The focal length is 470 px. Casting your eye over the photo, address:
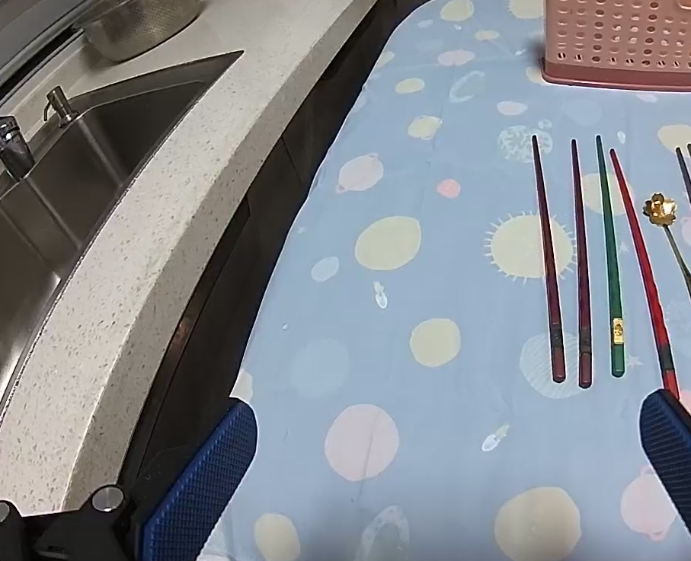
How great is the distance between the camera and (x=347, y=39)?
1.921 feet

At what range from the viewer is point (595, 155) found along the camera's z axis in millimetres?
357

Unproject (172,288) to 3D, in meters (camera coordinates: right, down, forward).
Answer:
(-0.131, 0.007, 0.335)

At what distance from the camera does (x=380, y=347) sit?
30.6 centimetres

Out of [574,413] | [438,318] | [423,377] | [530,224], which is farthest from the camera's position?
[530,224]

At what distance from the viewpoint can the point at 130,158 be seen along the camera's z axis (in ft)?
2.352

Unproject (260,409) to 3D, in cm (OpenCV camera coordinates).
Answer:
(-5.9, 8.6, 30.6)

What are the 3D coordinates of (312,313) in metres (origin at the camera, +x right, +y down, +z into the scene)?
(-0.024, 0.024, 0.339)

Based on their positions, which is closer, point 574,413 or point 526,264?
point 574,413

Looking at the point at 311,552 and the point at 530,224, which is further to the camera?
the point at 530,224

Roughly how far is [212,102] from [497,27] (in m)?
0.385

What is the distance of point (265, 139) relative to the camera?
1.433 feet

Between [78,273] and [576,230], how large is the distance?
1.327ft

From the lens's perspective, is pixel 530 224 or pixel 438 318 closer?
pixel 438 318

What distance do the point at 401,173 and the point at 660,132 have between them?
0.255 meters

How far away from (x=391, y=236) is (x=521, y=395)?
0.523 ft

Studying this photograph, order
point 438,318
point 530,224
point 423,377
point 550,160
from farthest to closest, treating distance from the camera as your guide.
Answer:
1. point 550,160
2. point 530,224
3. point 438,318
4. point 423,377

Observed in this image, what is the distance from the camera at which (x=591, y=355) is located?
257 mm

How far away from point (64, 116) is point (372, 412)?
2.358ft

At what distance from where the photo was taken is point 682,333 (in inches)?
9.62

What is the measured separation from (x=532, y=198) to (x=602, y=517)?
0.246m

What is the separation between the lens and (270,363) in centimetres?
32.4

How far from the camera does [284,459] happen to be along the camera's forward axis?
279 millimetres
